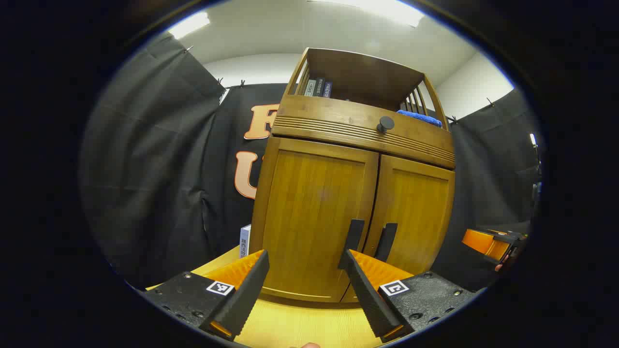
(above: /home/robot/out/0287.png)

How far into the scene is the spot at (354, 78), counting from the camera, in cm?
61.3

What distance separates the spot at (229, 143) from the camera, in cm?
92.1

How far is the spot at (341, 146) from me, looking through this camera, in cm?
33.4

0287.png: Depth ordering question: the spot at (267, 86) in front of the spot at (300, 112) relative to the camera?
No

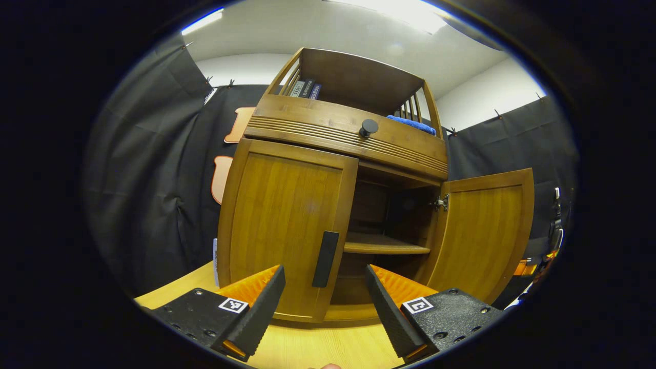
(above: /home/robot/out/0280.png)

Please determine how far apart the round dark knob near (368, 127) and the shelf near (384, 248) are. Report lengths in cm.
32.2

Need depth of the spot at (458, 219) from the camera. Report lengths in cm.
30.8

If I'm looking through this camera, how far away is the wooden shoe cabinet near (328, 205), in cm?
32.5

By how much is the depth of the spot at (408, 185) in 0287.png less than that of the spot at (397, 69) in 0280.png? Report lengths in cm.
14.6

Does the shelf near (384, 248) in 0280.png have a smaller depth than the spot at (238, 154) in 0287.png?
Yes

